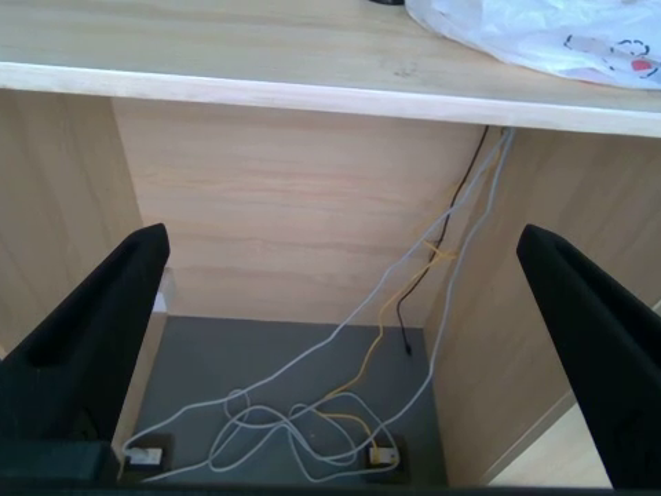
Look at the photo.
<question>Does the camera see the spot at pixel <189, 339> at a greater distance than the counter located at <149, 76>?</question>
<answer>Yes.</answer>
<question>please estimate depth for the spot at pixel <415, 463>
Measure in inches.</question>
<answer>Roughly 43.6 in.</answer>
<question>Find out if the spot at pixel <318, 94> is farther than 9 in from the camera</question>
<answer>Yes.</answer>
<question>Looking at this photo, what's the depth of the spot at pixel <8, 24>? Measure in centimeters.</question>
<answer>Roughly 32.3 cm.</answer>
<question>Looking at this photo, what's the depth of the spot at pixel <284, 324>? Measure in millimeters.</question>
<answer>Roughly 1311 mm.</answer>
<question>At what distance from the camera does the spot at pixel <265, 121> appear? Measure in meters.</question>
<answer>Roughly 0.873 m.</answer>
